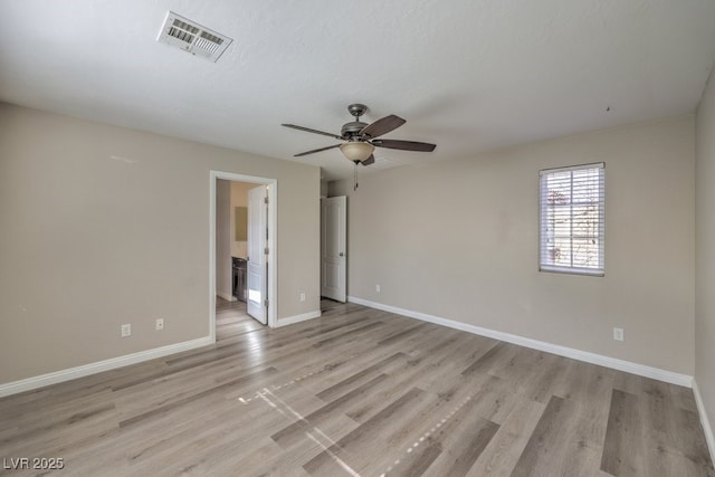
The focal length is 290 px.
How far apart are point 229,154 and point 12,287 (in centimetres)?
242

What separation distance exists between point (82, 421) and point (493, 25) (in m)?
3.81

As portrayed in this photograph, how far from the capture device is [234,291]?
239 inches

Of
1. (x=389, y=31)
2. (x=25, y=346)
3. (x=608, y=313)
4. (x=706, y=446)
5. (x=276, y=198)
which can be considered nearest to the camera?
(x=389, y=31)

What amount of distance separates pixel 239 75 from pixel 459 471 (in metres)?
2.96

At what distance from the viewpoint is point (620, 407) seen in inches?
94.7

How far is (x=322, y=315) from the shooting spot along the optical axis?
4977mm

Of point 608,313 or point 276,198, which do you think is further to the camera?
point 276,198

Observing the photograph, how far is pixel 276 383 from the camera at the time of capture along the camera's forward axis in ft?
9.04

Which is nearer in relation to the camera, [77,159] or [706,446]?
[706,446]

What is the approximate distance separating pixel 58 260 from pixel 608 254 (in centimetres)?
546

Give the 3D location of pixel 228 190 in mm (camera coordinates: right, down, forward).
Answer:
(-2682, -999, 6109)

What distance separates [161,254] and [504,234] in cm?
418

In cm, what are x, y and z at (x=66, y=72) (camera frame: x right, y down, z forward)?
(-204, -116, 206)

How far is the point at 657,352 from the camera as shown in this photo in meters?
2.83

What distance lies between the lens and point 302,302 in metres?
4.74

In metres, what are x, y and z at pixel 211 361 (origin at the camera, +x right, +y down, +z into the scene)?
(-1.61, 1.35, 3.24)

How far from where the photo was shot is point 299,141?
3.55 meters

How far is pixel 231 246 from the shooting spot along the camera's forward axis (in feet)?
20.2

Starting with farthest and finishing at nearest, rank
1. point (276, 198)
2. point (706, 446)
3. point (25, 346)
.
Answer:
point (276, 198)
point (25, 346)
point (706, 446)

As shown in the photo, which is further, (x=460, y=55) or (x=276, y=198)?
(x=276, y=198)

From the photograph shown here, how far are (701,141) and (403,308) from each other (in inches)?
151

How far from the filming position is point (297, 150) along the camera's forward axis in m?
3.95
